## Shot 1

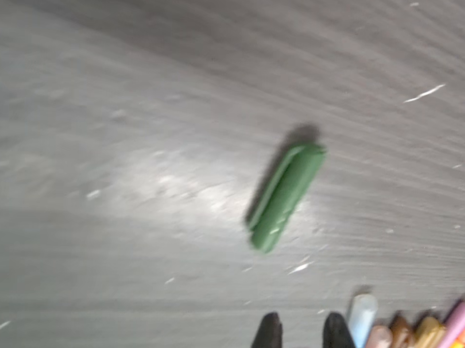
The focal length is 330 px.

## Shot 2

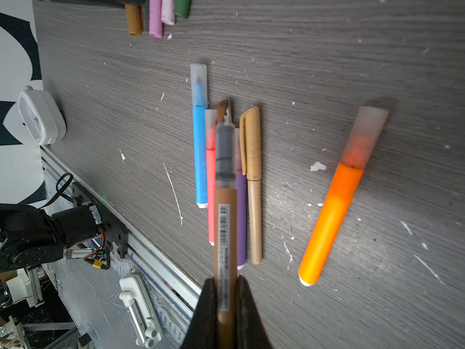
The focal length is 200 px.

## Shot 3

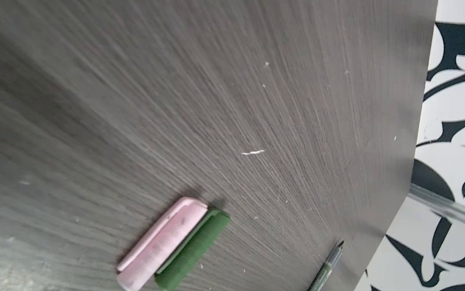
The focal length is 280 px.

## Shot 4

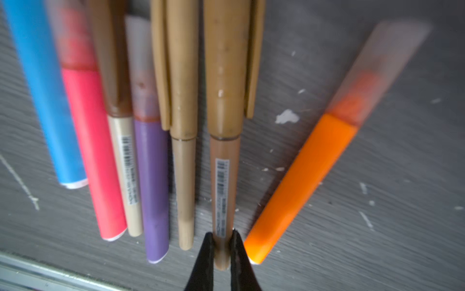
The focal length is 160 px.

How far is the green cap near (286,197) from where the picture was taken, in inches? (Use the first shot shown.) 6.1 inches
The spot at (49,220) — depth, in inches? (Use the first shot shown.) 5.9 inches
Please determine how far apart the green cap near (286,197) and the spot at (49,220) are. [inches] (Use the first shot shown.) 3.9 inches
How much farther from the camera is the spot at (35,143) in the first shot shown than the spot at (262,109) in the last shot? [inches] 2.1 inches
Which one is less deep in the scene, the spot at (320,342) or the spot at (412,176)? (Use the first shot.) The spot at (412,176)
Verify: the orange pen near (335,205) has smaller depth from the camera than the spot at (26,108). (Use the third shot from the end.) Yes
